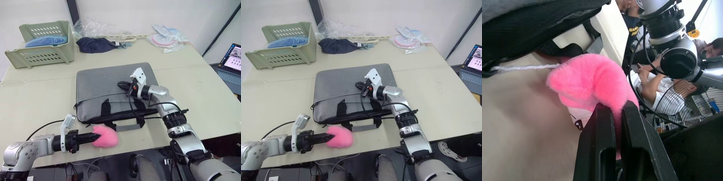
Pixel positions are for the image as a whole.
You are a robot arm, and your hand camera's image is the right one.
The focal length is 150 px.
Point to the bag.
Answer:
(535, 22)

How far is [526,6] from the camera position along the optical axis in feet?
0.22

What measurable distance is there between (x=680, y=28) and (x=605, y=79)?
0.805ft

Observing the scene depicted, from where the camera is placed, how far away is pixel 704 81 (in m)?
0.29

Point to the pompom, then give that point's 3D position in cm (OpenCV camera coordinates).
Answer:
[591, 80], at (-0.7, -0.5, 8.2)

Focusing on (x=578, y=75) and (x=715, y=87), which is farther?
(x=715, y=87)

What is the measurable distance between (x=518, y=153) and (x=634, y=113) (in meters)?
0.07

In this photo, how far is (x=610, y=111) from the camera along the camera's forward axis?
0.07m

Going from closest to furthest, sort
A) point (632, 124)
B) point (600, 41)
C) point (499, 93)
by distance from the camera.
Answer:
1. point (632, 124)
2. point (499, 93)
3. point (600, 41)

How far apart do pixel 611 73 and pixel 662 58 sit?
22.7 cm

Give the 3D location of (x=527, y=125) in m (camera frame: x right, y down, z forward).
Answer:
(-0.050, 0.023, 0.097)

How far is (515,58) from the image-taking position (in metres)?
0.11

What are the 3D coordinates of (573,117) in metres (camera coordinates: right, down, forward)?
(-0.024, 0.022, 0.124)

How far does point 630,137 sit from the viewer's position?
0.198 feet

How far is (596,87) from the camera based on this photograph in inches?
3.14

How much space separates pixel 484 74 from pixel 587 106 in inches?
2.41

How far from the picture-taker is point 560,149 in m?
0.11

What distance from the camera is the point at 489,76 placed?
0.09m

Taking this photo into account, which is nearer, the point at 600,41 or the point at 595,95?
the point at 595,95
